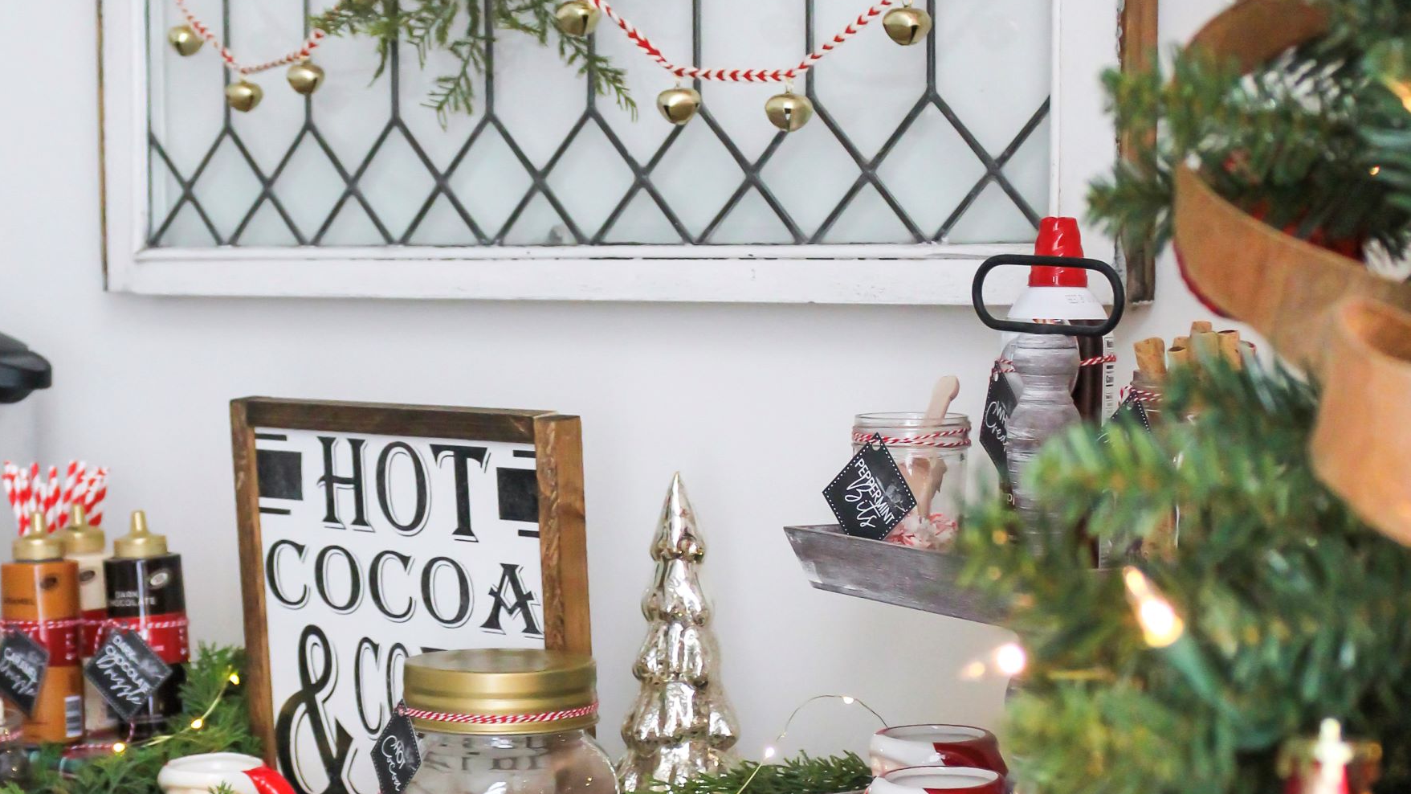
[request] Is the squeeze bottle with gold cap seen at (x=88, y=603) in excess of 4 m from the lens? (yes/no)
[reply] no
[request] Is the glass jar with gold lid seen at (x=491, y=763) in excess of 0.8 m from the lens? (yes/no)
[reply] yes
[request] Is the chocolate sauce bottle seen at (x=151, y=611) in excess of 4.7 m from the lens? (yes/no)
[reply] no
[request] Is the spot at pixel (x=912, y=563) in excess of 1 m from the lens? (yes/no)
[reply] yes
